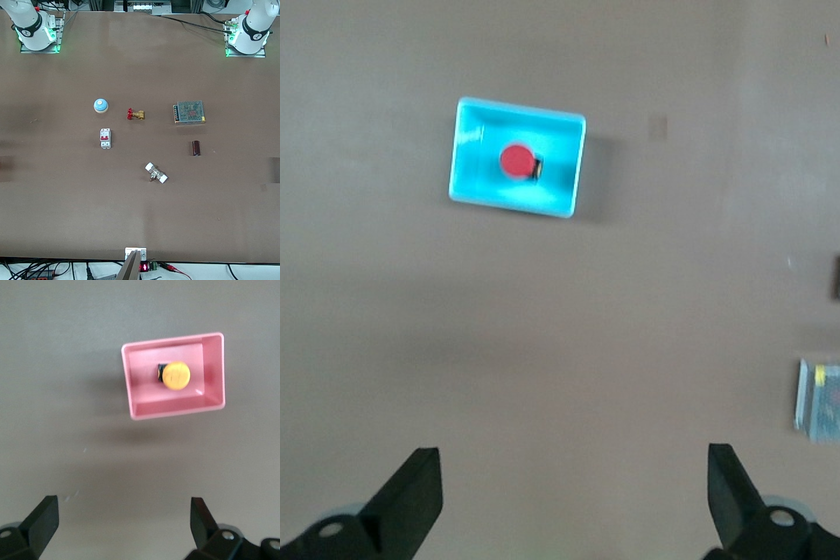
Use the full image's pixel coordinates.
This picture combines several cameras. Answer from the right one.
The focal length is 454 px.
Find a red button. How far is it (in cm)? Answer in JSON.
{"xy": [517, 159], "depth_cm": 49.7}
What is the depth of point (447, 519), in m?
0.650
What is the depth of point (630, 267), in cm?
59.2
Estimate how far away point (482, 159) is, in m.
0.570
